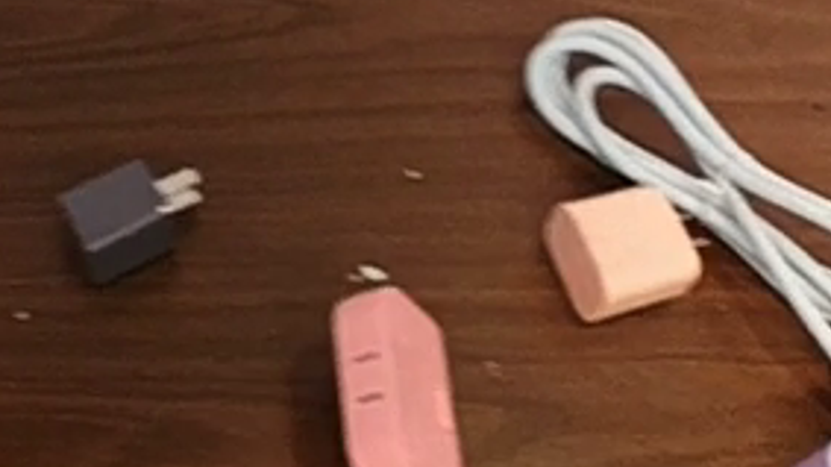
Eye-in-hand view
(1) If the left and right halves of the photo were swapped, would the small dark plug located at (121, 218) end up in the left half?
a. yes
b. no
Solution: b
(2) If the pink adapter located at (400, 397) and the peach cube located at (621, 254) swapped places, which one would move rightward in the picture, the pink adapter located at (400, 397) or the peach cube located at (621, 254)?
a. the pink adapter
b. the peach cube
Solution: a
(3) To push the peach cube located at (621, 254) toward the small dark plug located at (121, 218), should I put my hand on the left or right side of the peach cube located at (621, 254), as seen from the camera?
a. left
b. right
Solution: b
